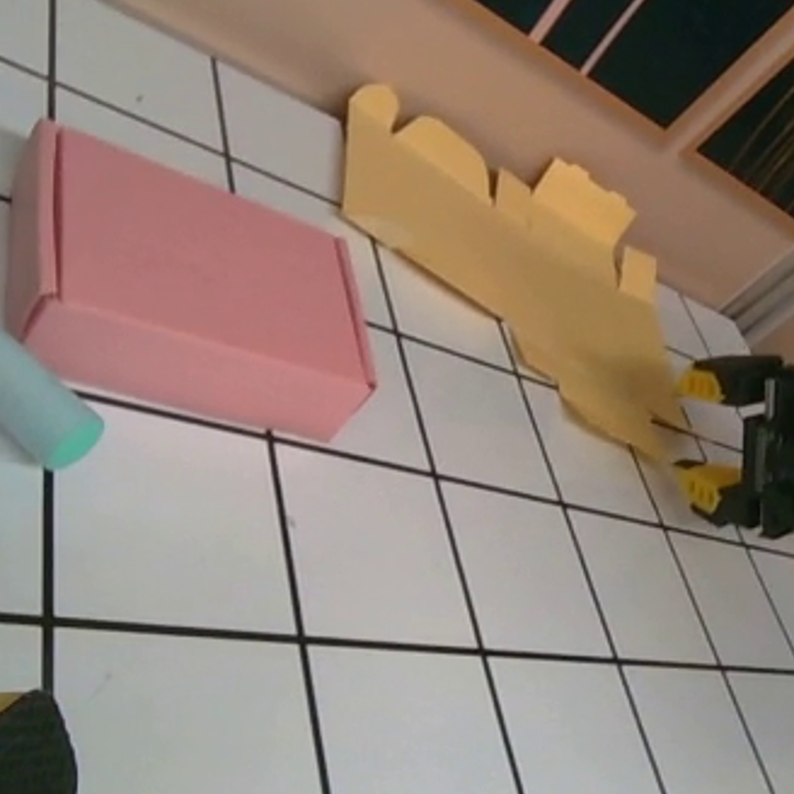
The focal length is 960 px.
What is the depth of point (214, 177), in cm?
53.1
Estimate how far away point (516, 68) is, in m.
0.729
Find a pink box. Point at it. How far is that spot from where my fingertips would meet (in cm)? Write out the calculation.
Where the fingertips would meet: at (532, 739), depth ≈ 9.4 cm
Pink box: at (165, 289), depth ≈ 39.2 cm
Ahead = object depth − fingertip depth = 39.2 − 9.4 = 29.8 cm
Right of the fingertips ≈ -14.6 cm
Down from the fingertips ≈ -7.6 cm
Distance = √(ahead² + right² + down²) = √(29.8² + (-14.6)² + (-7.6)²) = 34.0 cm
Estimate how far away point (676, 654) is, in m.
0.560
